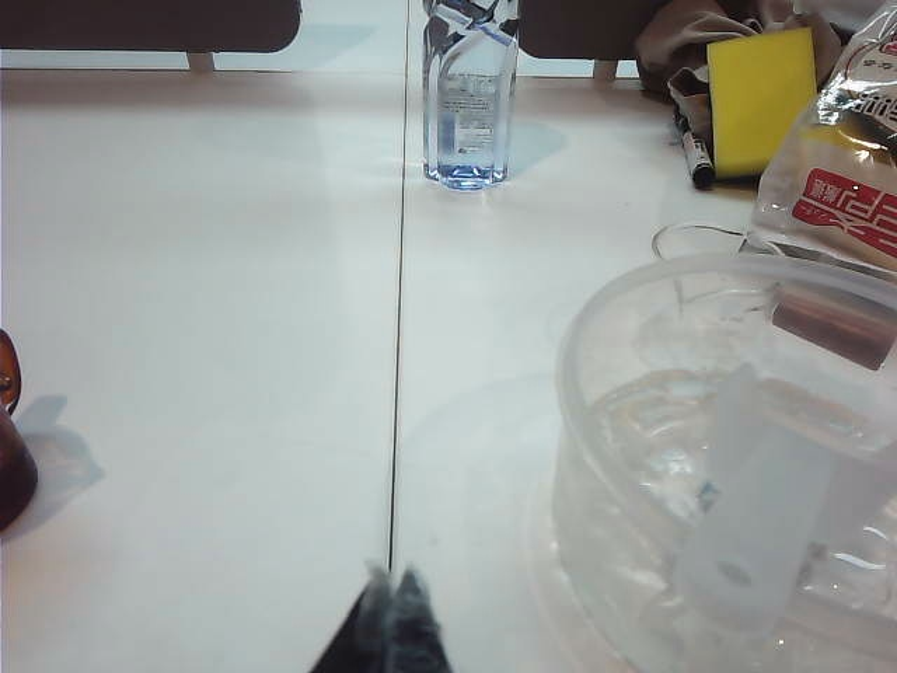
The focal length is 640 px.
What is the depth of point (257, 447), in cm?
26.0
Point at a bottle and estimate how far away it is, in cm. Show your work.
Pixel: (468, 35)
Edges: (425, 93), (512, 95)
Span in the image = sqrt((512 - 425)**2 + (95 - 93)**2) = 87 px
Physical span ~ 5.8 cm
Distance from the camera = focal length * physical span / span in the image = 640 * 5.8 / 87 = 42.7 cm
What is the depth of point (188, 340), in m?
0.311
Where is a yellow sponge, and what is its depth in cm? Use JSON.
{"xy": [761, 73], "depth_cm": 45.2}
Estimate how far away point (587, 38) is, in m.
0.611
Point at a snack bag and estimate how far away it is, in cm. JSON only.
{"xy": [827, 202], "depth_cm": 34.5}
